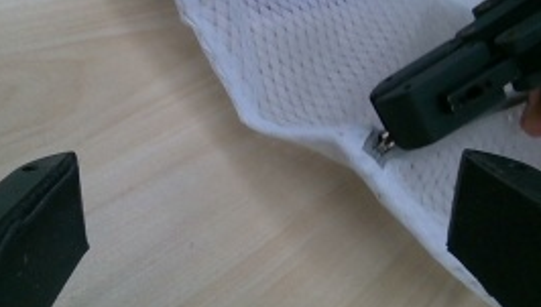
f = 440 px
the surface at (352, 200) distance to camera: 213 millimeters
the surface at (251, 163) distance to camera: 198 millimeters
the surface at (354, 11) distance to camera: 266 millimeters
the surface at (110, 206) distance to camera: 162 millimeters
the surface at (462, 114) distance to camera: 163 millimeters
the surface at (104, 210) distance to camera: 160 millimeters
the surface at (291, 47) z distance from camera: 233 millimeters
